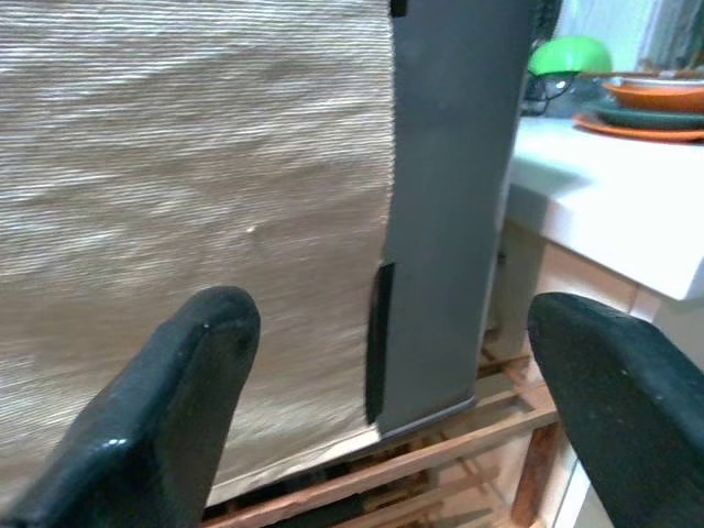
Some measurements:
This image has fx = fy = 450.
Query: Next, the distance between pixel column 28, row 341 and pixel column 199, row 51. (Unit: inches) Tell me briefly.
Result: I get 5.6 in.
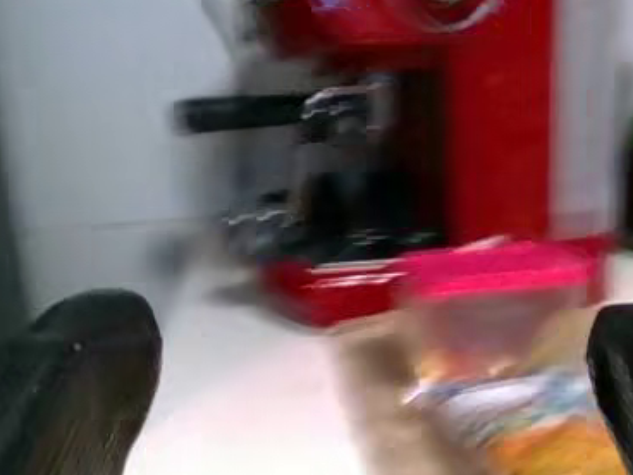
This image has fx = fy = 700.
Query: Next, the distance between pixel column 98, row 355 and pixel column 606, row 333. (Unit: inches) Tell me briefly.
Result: I get 2.6 in.
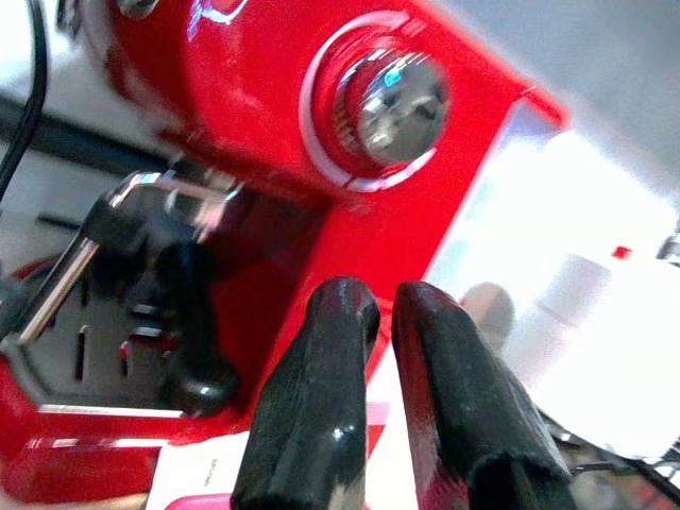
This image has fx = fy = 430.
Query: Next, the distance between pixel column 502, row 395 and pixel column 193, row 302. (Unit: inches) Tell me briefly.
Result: I get 11.5 in.
